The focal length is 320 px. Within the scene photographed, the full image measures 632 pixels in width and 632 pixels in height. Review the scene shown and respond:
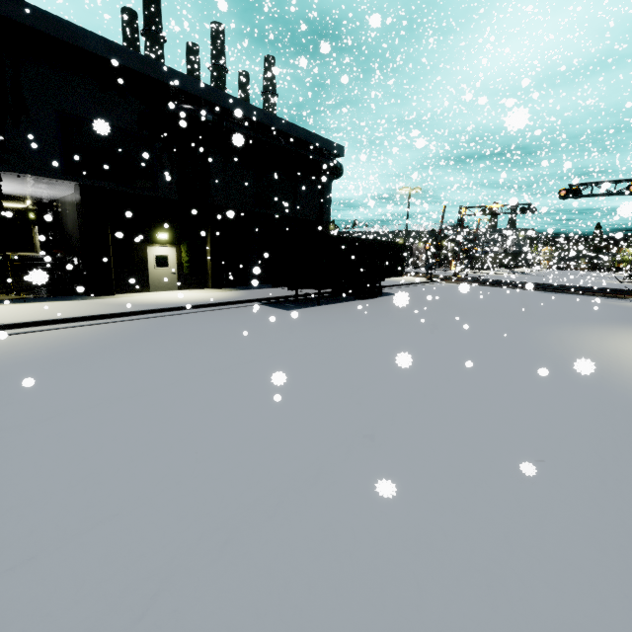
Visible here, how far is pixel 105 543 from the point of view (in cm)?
288

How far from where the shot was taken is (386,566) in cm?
278

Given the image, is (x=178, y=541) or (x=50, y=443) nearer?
(x=178, y=541)

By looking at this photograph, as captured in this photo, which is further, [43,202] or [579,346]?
[43,202]

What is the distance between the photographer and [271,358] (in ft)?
26.2

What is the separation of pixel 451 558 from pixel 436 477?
110cm

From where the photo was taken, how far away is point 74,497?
339cm

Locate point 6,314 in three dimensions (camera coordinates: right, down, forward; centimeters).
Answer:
(-1029, -5, 1051)

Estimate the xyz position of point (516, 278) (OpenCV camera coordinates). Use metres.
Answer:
(29.59, -5.45, 46.53)

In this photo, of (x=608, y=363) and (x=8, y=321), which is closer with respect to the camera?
(x=608, y=363)

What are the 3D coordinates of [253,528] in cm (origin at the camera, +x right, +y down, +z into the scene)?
(-62, 209, 311)

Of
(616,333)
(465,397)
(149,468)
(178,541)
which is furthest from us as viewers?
(616,333)

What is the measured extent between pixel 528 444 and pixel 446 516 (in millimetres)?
2265

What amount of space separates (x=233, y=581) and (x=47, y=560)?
1629 millimetres

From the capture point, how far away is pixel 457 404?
5914 millimetres

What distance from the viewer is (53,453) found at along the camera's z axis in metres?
4.08

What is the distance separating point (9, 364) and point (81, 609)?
22.6 ft

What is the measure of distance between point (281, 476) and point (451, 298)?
65.9 ft

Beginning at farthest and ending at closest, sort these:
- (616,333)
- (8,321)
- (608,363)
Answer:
(616,333), (8,321), (608,363)

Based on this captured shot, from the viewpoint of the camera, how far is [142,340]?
9172 millimetres

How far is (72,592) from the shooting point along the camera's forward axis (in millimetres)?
2473

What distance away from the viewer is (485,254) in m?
68.0

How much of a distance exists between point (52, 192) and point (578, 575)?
22603mm
